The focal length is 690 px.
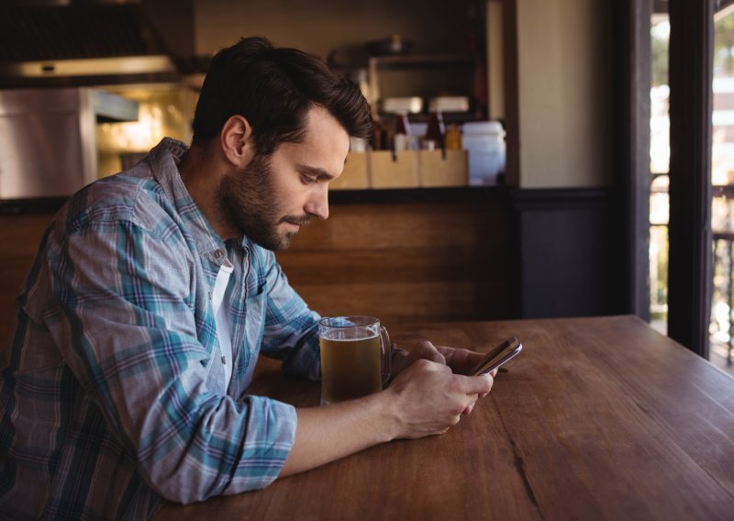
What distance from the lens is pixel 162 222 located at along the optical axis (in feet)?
3.21

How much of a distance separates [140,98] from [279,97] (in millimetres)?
4948

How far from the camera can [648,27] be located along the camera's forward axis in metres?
2.36

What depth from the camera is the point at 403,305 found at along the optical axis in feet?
9.02

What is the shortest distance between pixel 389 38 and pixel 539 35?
3.15 meters

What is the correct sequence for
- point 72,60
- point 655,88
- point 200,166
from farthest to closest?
point 72,60 > point 655,88 > point 200,166

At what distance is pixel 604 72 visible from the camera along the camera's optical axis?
2590 millimetres

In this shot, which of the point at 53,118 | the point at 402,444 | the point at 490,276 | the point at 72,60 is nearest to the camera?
the point at 402,444

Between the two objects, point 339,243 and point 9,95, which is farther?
point 9,95

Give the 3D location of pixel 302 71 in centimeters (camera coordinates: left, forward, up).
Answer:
(11, 112, 31)

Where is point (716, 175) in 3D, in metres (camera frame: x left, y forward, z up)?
(-0.94, 1.85, 0.23)

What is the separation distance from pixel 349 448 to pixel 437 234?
74.9 inches

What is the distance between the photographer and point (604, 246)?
2639 mm

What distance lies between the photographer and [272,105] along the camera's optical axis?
1.11m

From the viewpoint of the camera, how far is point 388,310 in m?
2.75

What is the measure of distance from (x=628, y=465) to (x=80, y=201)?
81cm

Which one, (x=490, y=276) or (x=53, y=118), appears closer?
(x=490, y=276)

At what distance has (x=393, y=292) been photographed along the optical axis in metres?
2.74

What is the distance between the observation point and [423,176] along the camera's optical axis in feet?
8.93

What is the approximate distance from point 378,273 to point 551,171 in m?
0.78

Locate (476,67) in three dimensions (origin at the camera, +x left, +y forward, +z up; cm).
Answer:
(-88, 551, 155)

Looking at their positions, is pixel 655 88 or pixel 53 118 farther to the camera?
pixel 53 118

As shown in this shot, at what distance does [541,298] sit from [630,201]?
1.59ft
